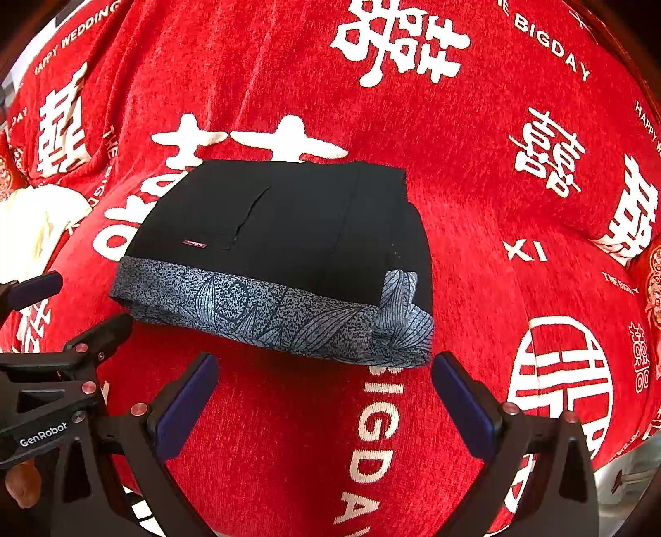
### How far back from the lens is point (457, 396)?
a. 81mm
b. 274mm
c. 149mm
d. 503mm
a

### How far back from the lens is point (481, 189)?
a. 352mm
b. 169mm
a

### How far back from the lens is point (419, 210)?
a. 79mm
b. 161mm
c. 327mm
c

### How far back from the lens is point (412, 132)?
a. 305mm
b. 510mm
a

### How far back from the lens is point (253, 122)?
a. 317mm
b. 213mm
a

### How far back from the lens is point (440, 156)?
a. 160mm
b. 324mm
b

